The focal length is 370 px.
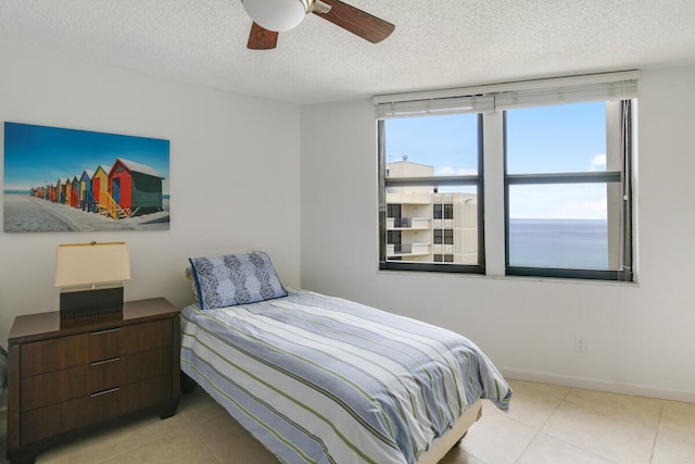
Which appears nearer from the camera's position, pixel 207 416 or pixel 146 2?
pixel 146 2

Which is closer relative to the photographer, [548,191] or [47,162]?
[47,162]

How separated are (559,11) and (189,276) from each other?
2902 mm

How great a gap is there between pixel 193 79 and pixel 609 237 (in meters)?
3.53

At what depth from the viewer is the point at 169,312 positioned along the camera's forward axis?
242 centimetres

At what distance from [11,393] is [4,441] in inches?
21.3

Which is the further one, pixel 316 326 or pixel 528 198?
pixel 528 198

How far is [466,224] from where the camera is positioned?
3270 millimetres

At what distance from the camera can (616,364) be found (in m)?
2.77

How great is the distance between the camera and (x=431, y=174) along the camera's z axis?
3.36 metres

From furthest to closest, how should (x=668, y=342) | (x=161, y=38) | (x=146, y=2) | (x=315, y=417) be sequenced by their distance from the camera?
(x=668, y=342) → (x=161, y=38) → (x=146, y=2) → (x=315, y=417)

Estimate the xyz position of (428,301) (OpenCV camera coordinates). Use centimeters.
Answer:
(71, 61, 324)

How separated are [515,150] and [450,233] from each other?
881 mm

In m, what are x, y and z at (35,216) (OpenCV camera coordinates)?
(-2.05, -0.10, 2.42)

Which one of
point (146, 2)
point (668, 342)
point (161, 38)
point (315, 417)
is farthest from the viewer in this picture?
point (668, 342)

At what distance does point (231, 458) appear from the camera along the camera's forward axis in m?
2.03

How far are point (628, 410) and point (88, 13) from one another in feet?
13.5

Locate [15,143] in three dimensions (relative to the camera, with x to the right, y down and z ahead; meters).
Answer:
(-2.11, -0.56, 2.34)

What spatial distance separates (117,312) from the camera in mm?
2383

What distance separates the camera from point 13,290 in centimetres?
236

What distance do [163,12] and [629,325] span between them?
3.68 metres

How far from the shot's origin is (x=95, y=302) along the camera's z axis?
2328 mm

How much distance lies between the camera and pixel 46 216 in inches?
96.7
